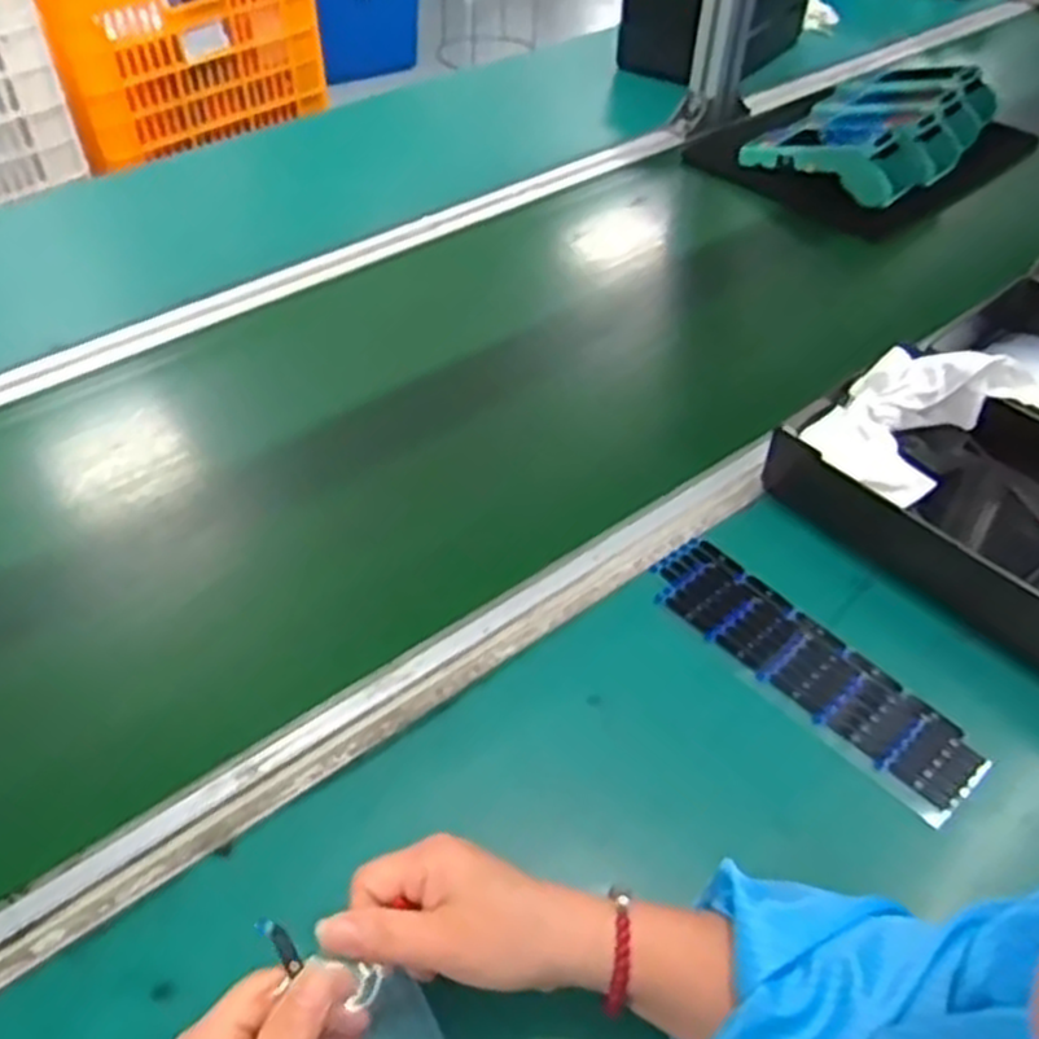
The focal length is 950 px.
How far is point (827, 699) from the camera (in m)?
0.576
